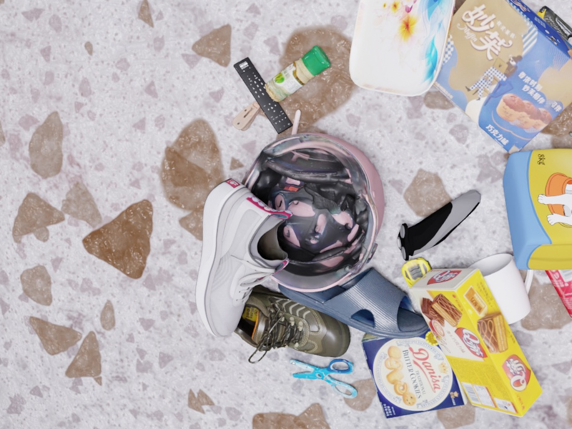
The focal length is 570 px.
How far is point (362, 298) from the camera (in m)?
0.905
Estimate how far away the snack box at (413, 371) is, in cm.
97.6
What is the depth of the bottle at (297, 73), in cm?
94.3
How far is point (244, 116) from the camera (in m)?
0.977
